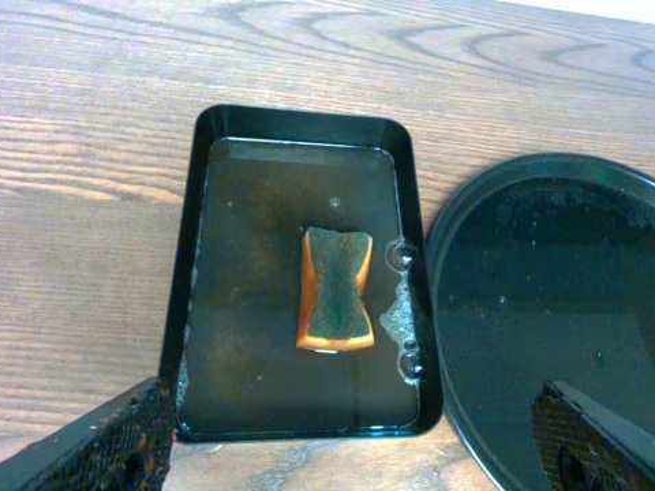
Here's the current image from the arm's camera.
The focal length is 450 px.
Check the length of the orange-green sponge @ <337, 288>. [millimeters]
93 mm

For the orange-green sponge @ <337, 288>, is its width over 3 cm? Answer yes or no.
yes

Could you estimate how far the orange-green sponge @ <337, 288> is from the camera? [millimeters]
332 mm

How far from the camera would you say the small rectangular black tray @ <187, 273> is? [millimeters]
336 mm

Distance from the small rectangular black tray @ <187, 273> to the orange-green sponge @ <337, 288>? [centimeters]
11.5 cm

